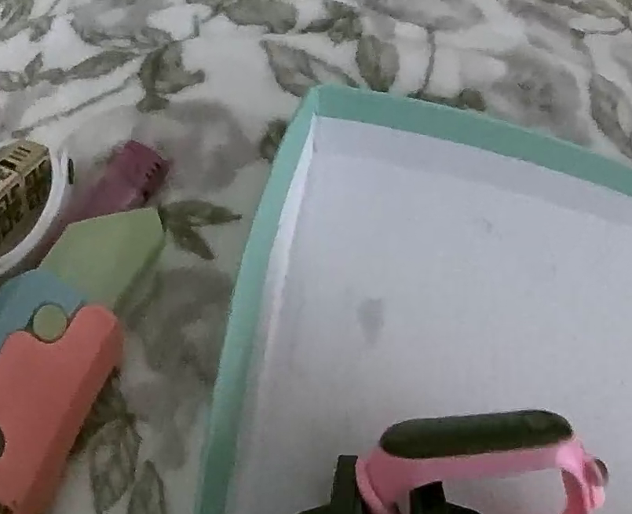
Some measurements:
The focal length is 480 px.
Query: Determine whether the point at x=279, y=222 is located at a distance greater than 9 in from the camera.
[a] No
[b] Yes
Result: [a] No
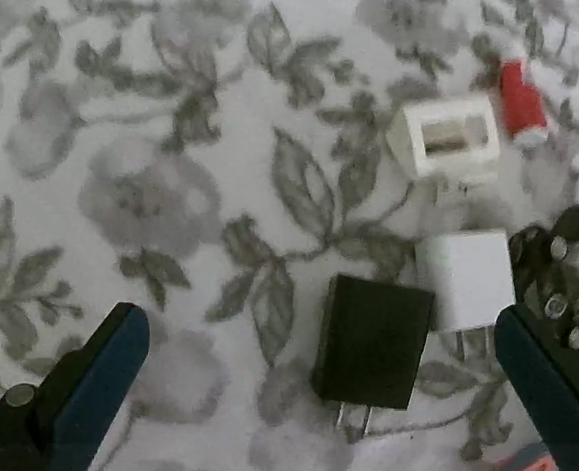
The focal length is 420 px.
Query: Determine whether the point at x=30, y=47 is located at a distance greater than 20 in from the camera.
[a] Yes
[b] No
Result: [b] No
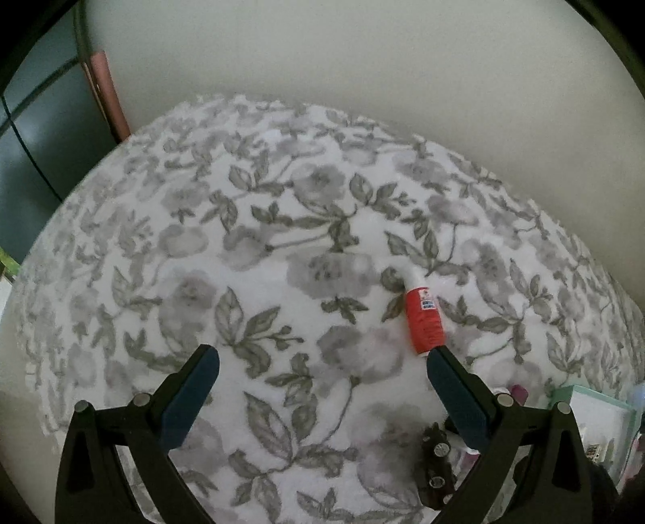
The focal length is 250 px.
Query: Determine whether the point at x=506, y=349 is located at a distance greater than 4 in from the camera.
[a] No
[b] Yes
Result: [b] Yes
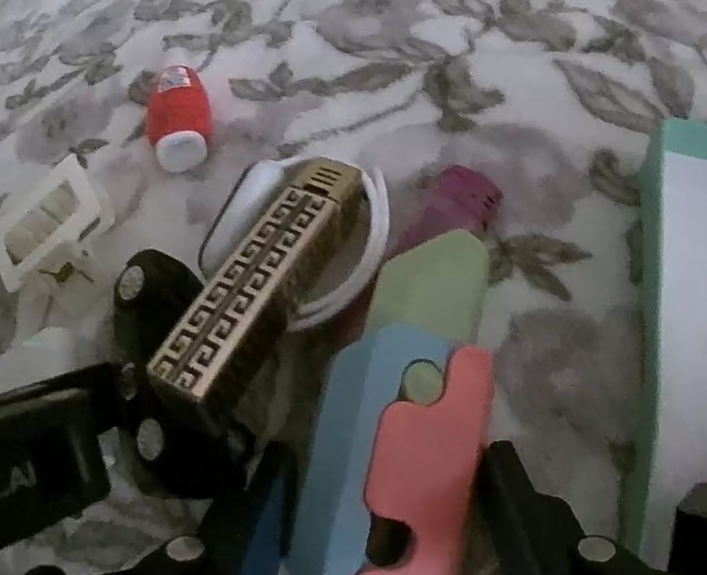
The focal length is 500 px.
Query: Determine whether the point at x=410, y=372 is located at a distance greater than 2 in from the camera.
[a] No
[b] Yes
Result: [b] Yes
